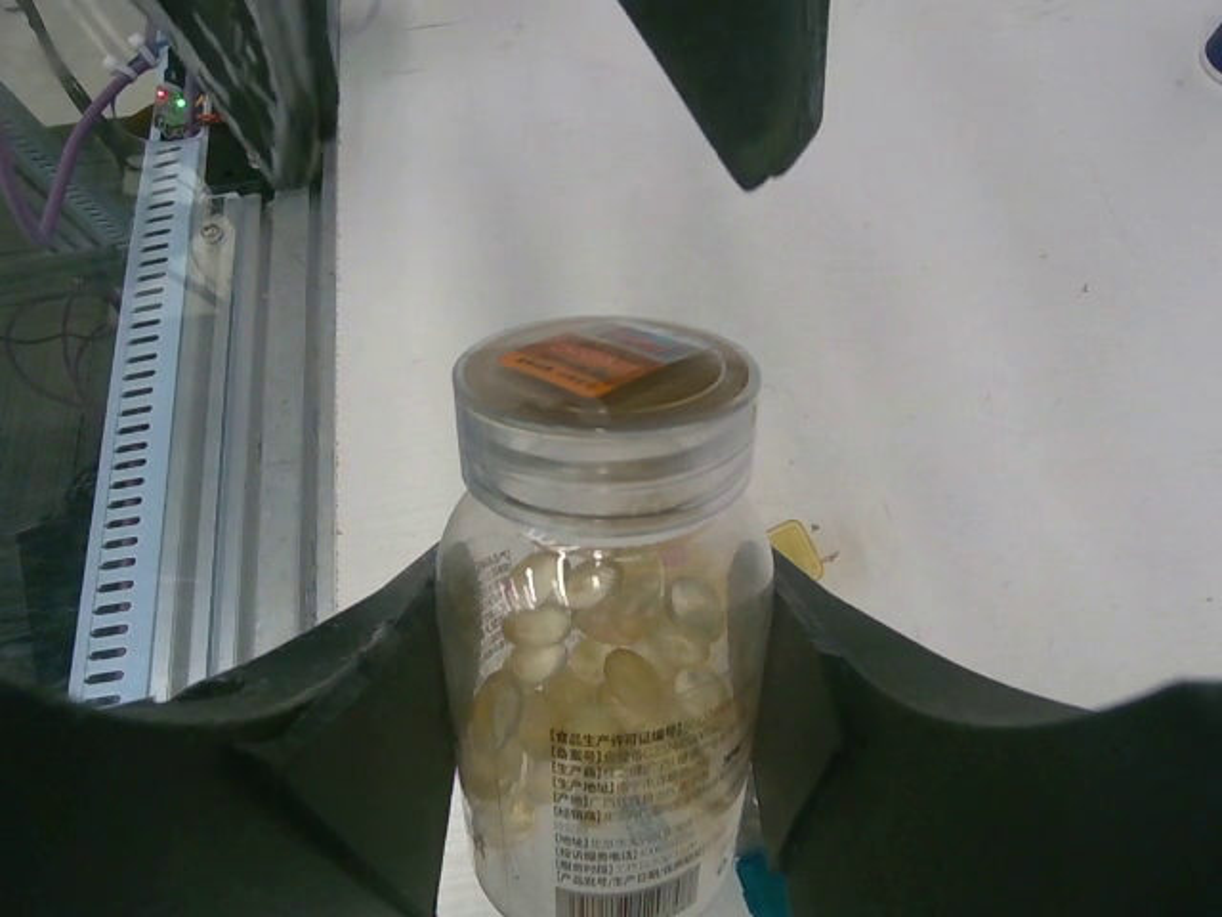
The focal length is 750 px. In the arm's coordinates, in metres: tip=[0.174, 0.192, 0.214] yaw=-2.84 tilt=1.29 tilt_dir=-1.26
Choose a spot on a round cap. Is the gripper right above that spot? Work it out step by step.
Round cap: pixel (600, 425)
Going straight down, the gripper lands at: (606, 551)
Offset right in the picture ≈ 0.003 m
Offset up in the picture ≈ -0.006 m (measured parallel to the ground, though from here the point appears above the landing spot)
Picture right, in the arm's axes = (cos(yaw), sin(yaw)) = (cos(-2.84), sin(-2.84)) = (-0.955, -0.297)
Picture up, in the arm's axes = (-sin(yaw), cos(yaw)) = (0.297, -0.955)
Move = offset right × picture right + offset up × picture up = 0.003 × (-0.955, -0.297) + (-0.006) × (0.297, -0.955) = (-0.005, 0.005) m
Target = tip + move = (0.174, 0.192) + (-0.005, 0.005) = (0.169, 0.197) m
Length of the move = √((-0.005)² + 0.005²) = 0.007 m
Lined up (within 0.02 m)? 0.007 < 0.02, so yes
